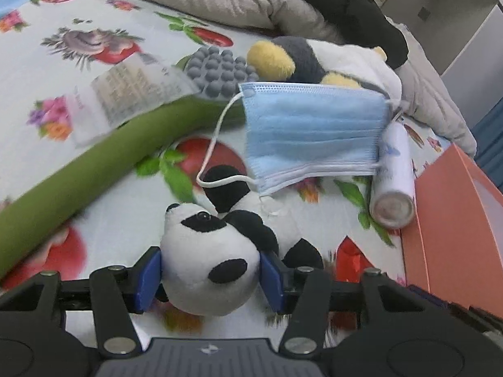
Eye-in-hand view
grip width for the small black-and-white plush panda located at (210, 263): 4 cm
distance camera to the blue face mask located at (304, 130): 25 cm
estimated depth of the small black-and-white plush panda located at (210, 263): 13 cm
